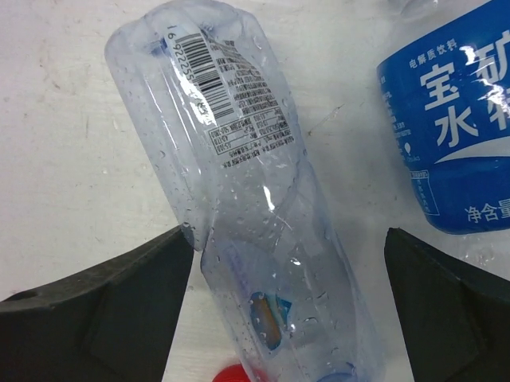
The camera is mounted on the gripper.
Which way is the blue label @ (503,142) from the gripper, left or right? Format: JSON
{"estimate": "right"}

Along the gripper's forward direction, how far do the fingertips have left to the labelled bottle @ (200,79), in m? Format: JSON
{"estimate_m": 0.010}

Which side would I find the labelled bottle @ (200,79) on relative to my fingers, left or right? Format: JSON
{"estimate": "left"}

